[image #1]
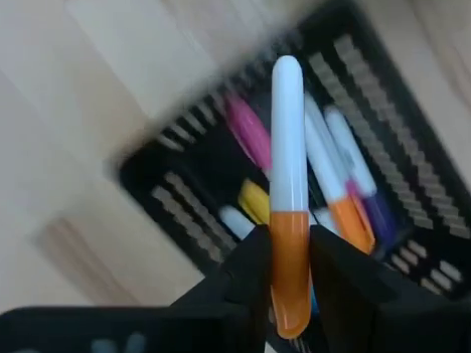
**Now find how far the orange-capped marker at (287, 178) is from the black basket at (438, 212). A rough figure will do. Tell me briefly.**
Around 112 mm, point to point.

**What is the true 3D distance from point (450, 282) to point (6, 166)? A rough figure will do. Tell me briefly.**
I get 235 mm.

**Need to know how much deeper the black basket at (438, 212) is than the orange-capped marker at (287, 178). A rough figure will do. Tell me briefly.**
64 mm more distance.

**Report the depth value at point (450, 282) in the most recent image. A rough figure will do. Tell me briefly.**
163 mm or so.

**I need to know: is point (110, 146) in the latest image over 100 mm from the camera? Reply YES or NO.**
YES.

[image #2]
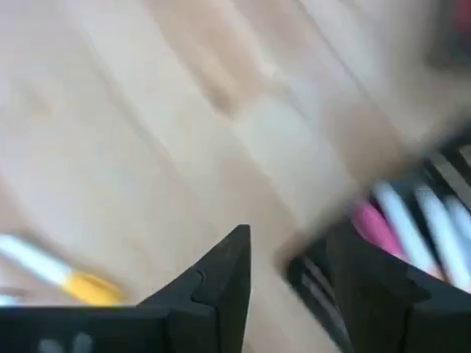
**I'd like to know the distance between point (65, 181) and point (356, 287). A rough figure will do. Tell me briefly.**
I'd say 194 mm.

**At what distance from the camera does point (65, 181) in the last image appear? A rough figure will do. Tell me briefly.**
About 213 mm from the camera.

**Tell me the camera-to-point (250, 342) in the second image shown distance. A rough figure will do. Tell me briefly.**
Around 200 mm.

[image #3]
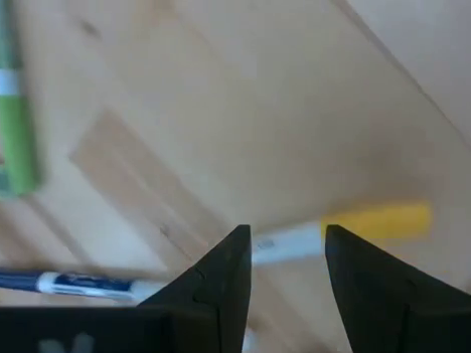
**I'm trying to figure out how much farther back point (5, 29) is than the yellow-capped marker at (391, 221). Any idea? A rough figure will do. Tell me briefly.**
33 mm more distance.

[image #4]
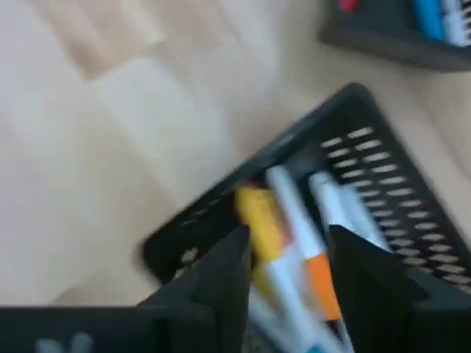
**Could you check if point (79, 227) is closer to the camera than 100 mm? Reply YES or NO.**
NO.

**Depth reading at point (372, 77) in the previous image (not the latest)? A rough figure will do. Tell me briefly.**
Maybe 108 mm.

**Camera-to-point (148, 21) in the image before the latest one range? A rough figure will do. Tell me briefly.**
Point (148, 21) in the image before the latest one sits about 131 mm away.

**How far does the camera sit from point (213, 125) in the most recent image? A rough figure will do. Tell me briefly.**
Around 177 mm.

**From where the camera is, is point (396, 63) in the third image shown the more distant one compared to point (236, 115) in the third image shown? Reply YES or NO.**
NO.

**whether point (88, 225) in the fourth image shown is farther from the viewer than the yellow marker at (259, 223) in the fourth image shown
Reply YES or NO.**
YES.

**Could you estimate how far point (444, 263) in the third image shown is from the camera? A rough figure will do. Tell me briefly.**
115 mm or so.

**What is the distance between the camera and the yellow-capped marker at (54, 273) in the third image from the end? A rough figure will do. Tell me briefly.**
About 205 mm from the camera.

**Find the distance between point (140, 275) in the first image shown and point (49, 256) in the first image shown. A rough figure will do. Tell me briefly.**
Somewhere around 48 mm.

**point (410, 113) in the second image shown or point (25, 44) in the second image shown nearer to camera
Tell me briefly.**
The closer one is point (410, 113) in the second image shown.

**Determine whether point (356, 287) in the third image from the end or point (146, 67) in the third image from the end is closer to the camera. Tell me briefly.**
I'd say point (356, 287) in the third image from the end.

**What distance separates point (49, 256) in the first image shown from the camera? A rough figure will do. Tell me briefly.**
Somewhere near 178 mm.

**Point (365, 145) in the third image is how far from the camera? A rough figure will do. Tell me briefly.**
It's roughly 114 mm from the lens.

